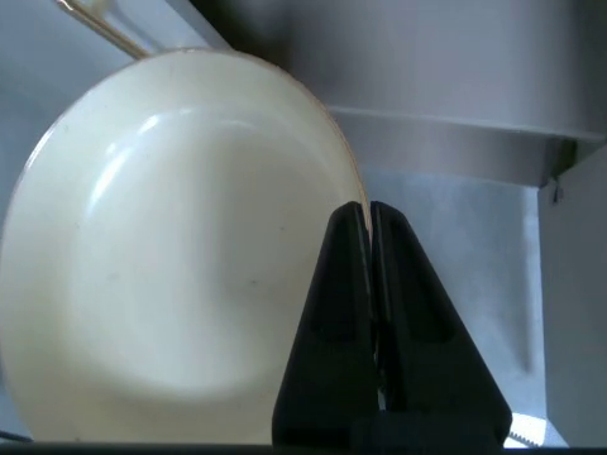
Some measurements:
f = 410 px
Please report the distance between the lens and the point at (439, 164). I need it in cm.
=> 73.6 centimeters
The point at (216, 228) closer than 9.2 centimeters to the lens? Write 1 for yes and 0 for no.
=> 0
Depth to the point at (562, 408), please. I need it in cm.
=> 53.3 centimeters
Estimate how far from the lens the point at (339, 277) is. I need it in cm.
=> 10.2 centimeters
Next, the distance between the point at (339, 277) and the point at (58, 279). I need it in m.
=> 0.128 meters
